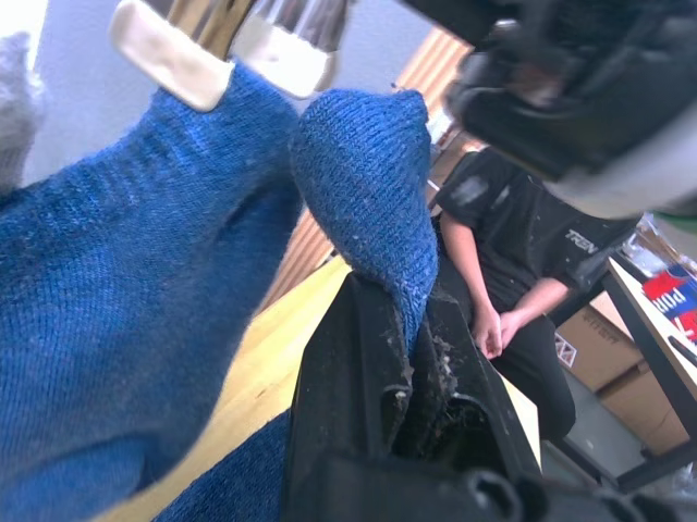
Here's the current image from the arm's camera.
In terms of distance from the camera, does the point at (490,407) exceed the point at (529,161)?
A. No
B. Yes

A

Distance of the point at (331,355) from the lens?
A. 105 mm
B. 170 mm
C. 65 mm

C

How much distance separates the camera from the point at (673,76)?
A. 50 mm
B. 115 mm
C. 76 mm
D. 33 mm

C

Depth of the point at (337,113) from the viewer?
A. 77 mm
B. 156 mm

A

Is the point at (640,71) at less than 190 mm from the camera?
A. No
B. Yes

B

